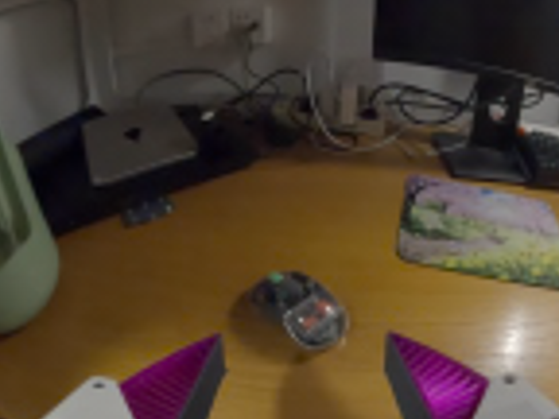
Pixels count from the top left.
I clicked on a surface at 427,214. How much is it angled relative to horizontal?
about 1 degree
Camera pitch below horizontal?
about 35 degrees
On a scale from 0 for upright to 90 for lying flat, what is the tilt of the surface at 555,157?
about 74 degrees
